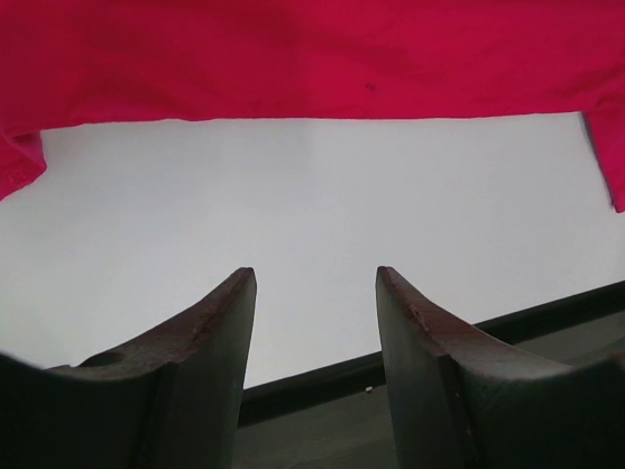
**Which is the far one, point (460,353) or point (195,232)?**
Point (195,232).

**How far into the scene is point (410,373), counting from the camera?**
Close to 9.6 cm.

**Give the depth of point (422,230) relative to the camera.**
29.3 cm or so.

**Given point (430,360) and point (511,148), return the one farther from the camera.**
I'd go with point (511,148).

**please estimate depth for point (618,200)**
Looks like 31.5 cm.

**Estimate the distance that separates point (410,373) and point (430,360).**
About 1.9 cm, straight-line.

